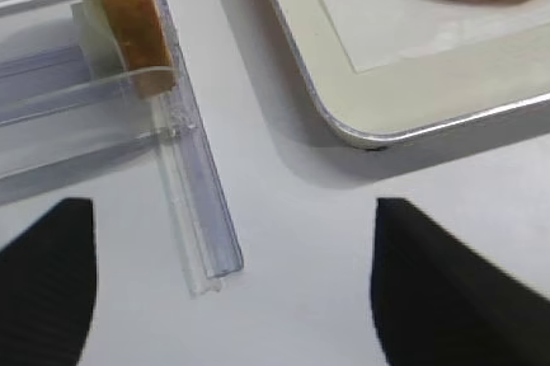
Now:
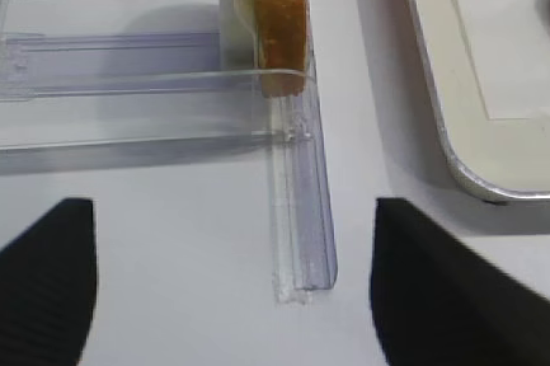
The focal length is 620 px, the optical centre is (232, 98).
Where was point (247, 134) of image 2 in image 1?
[132, 139]
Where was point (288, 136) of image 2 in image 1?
[173, 132]
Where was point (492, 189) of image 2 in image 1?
[368, 138]
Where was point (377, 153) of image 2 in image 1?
[261, 128]
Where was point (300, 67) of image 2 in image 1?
[165, 62]
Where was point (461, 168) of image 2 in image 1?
[337, 124]
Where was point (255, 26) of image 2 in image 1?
[109, 31]
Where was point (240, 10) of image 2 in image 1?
[94, 18]
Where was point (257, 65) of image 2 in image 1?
[124, 69]
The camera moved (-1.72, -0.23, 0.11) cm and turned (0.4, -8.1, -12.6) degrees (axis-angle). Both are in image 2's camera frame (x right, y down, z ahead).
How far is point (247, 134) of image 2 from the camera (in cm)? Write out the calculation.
In image 1: (132, 139)
Lens distortion: small
Without the rotation = (132, 139) rotated by (-0.4, 8.1, 12.6) degrees = (213, 130)
Shift in x = 213 − 247 = -34 px
Pixels from centre = 213 − 232 = -19 px
Depth = (focal length × move right − pixels from centre × move ahead) / shift = (620 × (-1.72) − (-19) × 0.11) / (-34) = (-1066.4 − (-2.09)) / (-34) = -1064.31 / (-34) = 31.3 cm
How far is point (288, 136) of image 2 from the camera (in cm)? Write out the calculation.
In image 1: (173, 132)
Lens distortion: small
Without the rotation = (173, 132) rotated by (-0.4, 8.1, 12.6) degrees = (254, 132)
Shift in x = 254 − 288 = -34 px
Pixels from centre = 254 − 232 = 22 px
Depth = (focal length × move right − pixels from centre × move ahead) / shift = (620 × (-1.72) − 22 × 0.11) / (-34) = (-1066.4 − 2.42) / (-34) = -1068.82 / (-34) = 31.4 cm
